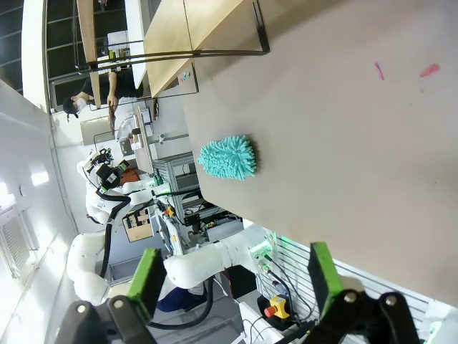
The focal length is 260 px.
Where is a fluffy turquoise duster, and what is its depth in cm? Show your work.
Location: (227, 158)
Edges: (222, 140), (228, 177)
Size in the image = √((228 - 222)² + (177 - 140)²) = 37 px
Actual size ≈ 10.1 cm
Depth = focal length × actual size / size in the image = 260 × 10.1 / 37 = 71.0 cm
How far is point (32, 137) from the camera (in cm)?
381.0
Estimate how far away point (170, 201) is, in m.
2.34
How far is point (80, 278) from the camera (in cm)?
70.0
